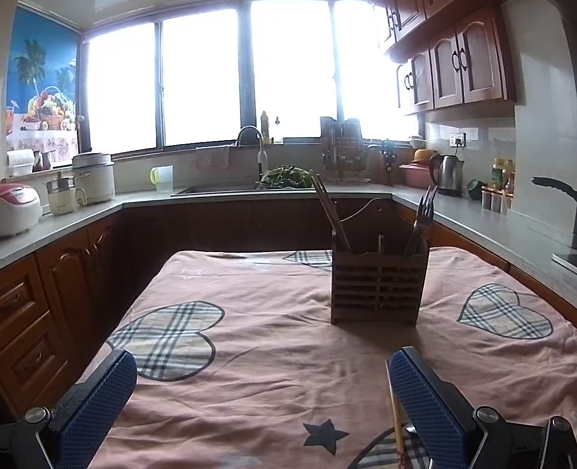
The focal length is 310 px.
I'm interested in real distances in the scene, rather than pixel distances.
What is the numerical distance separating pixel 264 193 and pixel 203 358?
1.193 m

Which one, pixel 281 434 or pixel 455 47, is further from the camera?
pixel 455 47

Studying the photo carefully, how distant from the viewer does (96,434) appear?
0.211ft

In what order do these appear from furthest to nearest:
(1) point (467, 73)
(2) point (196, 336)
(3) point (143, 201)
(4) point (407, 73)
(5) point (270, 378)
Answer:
(4) point (407, 73), (3) point (143, 201), (1) point (467, 73), (2) point (196, 336), (5) point (270, 378)

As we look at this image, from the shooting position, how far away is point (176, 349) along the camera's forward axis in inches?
14.90

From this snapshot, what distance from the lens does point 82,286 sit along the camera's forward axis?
110.8 centimetres

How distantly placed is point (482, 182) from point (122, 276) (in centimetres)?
202.1

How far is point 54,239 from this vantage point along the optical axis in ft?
3.076

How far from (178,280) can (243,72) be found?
1928 mm

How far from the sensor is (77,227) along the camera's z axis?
42.88 inches

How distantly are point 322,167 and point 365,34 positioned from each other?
118.3cm

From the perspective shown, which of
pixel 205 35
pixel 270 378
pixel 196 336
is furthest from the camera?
pixel 205 35

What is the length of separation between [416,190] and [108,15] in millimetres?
2610

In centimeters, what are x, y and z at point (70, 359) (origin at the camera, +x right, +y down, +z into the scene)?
(-87.6, 49.4, 95.0)

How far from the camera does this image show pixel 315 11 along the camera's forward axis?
1.947m

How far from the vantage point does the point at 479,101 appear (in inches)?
41.17

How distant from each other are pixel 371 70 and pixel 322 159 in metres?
0.869

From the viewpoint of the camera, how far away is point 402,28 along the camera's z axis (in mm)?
1396

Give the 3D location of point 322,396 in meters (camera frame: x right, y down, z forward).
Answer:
(0.041, 0.178, 0.308)

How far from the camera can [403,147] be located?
200.6 cm

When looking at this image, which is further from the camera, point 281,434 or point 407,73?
point 407,73

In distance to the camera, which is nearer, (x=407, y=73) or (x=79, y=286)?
(x=79, y=286)

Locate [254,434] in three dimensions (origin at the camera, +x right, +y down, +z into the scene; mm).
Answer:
(-29, 191, 252)
